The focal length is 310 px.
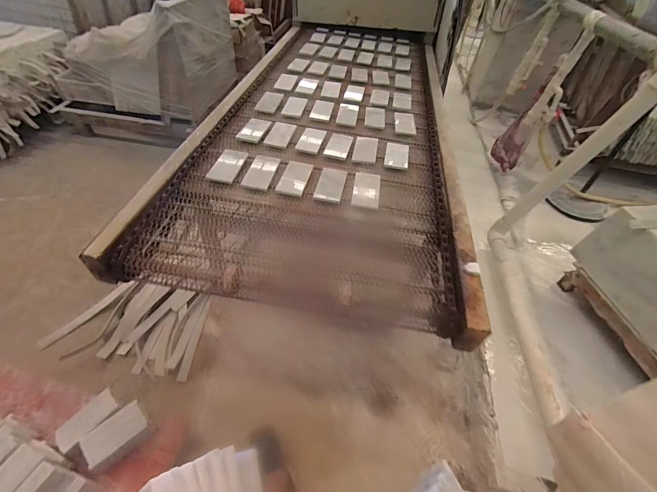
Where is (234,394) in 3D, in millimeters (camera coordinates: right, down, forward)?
(-361, 571, 1201)

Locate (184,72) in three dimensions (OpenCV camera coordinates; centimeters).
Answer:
(-81.1, -97.8, 175.9)

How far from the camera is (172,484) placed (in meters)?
0.275

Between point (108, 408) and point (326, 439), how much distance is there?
691 mm

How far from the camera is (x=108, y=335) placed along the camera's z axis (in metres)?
1.252

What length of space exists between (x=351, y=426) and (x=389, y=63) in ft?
5.455

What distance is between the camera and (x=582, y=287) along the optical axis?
147.7cm

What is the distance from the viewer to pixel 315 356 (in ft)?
4.301

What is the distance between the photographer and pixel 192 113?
195.7cm

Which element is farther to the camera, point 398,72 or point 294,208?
point 398,72

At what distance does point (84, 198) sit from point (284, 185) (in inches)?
56.12

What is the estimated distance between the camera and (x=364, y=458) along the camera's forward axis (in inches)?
41.59

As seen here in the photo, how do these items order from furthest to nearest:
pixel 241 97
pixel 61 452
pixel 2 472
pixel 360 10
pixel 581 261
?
pixel 360 10 > pixel 581 261 > pixel 241 97 > pixel 61 452 > pixel 2 472

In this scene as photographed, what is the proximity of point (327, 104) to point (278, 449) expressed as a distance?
121.0 centimetres

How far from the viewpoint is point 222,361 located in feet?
4.145

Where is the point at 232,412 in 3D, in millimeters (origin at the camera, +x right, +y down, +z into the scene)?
(-357, 622, 1167)

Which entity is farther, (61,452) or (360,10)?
(360,10)

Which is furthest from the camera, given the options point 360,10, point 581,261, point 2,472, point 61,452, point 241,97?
point 360,10

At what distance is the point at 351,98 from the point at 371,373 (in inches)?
44.75

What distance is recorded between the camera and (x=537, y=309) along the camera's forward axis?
5.189 feet

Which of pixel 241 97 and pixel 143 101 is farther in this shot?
pixel 143 101

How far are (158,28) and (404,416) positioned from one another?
6.717ft

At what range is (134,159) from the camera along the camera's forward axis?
6.317ft
